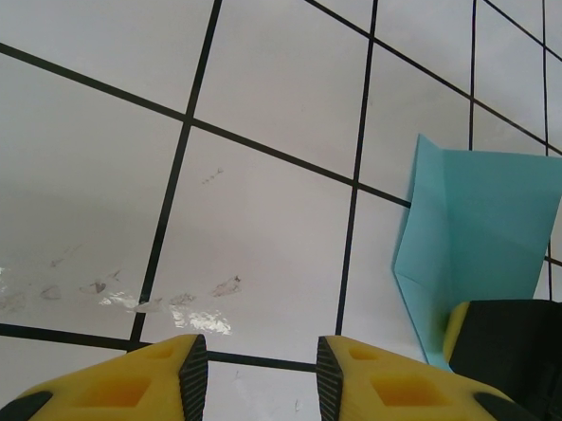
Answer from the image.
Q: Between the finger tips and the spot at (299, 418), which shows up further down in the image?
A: The spot at (299, 418) is further down in the image.
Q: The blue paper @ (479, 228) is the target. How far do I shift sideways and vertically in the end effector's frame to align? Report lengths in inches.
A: Go 5.6 inches right and 1.7 inches down.
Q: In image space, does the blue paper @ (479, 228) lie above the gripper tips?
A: Yes.
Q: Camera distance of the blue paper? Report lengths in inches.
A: 9.5 inches or so.
